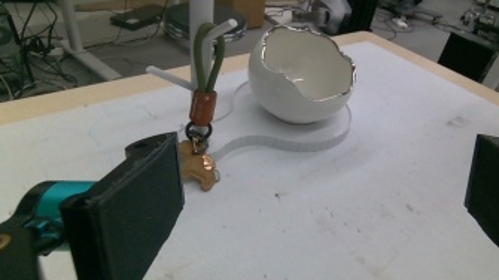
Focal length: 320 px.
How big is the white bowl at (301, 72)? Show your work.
Physical size ≈ 12.5 cm
Edge pixels: (252, 52), (347, 99)
Size in pixels = √((347 − 252)² + (99 − 52)²) = 106 px
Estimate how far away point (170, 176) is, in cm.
8.1
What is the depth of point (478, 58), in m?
2.001
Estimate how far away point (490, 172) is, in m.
0.085
